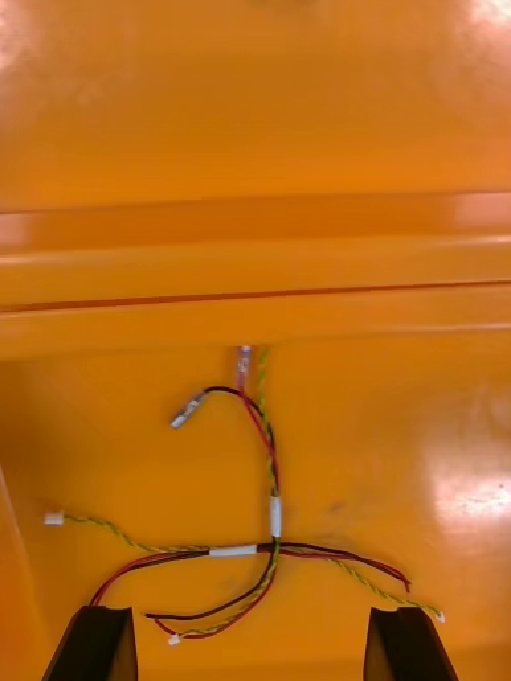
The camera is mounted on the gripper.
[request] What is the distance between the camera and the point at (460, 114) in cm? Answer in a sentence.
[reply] The point at (460, 114) sits about 19.8 centimeters away.
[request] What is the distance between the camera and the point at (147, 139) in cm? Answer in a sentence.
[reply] The point at (147, 139) sits about 19.6 centimeters away.
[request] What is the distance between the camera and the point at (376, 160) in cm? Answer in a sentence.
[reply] The point at (376, 160) sits about 20.2 centimeters away.
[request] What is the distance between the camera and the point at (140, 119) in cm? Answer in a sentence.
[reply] The point at (140, 119) sits about 19.3 centimeters away.
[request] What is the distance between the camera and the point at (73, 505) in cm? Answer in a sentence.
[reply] The point at (73, 505) sits about 25.0 centimeters away.
